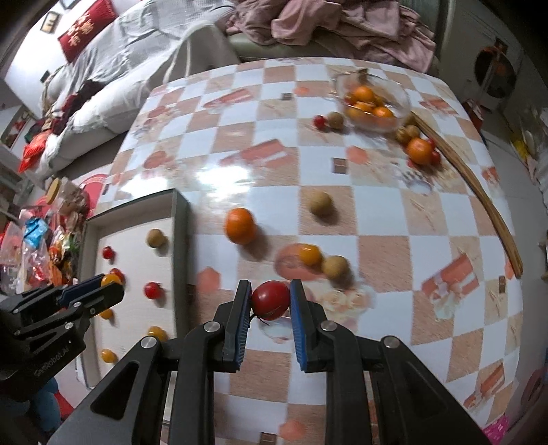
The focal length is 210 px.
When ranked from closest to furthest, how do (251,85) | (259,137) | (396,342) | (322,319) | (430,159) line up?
(396,342)
(322,319)
(430,159)
(259,137)
(251,85)

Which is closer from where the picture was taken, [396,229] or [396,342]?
[396,342]

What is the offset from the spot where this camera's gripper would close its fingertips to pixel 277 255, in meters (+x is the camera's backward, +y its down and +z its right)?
(-0.100, -0.013, 0.008)

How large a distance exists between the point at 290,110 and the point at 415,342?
1.218 ft

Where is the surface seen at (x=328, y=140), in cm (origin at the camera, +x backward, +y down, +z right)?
(-26.8, -13.1, 8.4)

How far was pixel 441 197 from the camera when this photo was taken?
0.696 ft

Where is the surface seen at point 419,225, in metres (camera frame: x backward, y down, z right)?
(-0.208, -0.010, 0.183)

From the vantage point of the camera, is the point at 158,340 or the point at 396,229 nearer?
the point at 158,340

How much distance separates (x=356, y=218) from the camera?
22.6 centimetres

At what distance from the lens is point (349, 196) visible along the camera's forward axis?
9.30 inches

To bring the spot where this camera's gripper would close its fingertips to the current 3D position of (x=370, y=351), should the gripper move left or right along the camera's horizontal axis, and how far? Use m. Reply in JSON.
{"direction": "right", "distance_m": 0.039}

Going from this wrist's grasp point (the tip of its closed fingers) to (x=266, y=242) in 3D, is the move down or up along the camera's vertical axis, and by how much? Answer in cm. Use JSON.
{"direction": "up", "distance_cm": 2.7}

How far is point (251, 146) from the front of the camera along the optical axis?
0.940 feet

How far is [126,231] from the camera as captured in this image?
27.7 centimetres

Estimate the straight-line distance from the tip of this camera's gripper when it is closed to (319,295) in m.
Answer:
0.10

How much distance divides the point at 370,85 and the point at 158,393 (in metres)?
0.45

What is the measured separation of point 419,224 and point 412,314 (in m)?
0.11

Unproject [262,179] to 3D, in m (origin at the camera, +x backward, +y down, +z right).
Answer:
(-0.264, -0.069, -0.009)

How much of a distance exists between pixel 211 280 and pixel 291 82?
37.8cm

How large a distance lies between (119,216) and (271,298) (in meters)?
0.30

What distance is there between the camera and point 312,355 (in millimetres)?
67

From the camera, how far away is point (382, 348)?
0.06 m

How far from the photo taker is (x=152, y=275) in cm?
24.3

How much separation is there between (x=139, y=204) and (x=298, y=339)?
11.12 inches

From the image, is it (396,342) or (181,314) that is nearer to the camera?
(396,342)

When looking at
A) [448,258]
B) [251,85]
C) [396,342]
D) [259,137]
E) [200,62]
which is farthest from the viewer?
[200,62]

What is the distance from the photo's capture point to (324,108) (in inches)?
11.52
